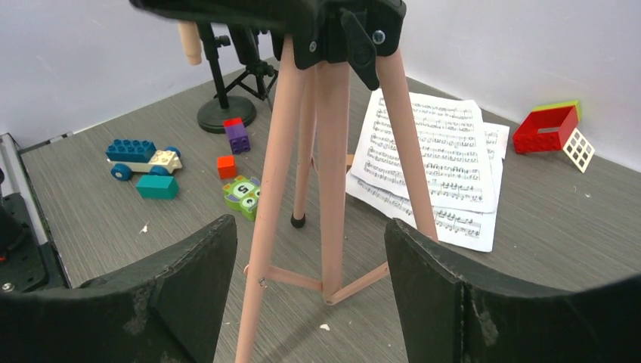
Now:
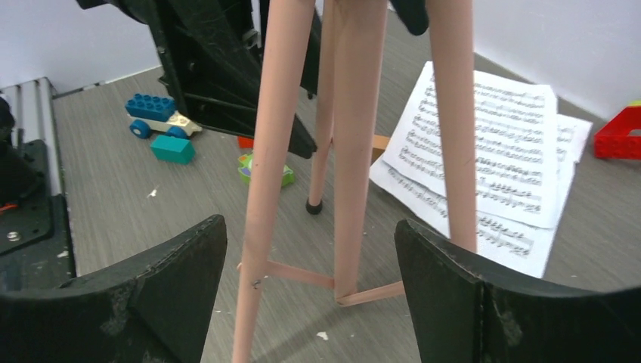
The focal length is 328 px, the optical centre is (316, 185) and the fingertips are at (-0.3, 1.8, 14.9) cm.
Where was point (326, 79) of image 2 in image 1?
[306, 117]
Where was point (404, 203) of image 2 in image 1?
[375, 207]
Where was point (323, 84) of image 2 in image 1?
[304, 121]
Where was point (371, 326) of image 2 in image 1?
[364, 311]
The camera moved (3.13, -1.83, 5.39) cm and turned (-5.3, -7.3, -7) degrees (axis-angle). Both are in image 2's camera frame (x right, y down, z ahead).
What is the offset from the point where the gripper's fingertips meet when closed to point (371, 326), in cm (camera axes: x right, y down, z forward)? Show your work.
In image 1: (364, 311)
Lens distortion: small
With the camera's turn undone = (364, 311) rotated by (5.3, 7.3, 7) degrees = (391, 287)
Shift in y = 287 - 326 = -39 px
Pixels from centre = 287 - 185 = 102 px
Depth = (focal length × move down - pixels from centre × move ahead) / shift = (328 × (-1.83) - 102 × 5.39) / (-39) = (-600.24 - 549.78) / (-39) = -1150.02 / (-39) = 29.5 cm
Right of the camera = (x - centre x) × depth / focal length = (371 - 316) × 29.5 / 328 = 4.9 cm
Down from the camera = (y - centre y) × depth / focal length = (326 - 185) × 29.5 / 328 = 12.7 cm
From the fingertips = (right, down, depth) - fingertips = (4.9, 12.7, 29.5) - (-0.3, 1.8, 14.9) = (5.2, 10.9, 14.6) cm
If I closed now, would that point be between the fingertips? no
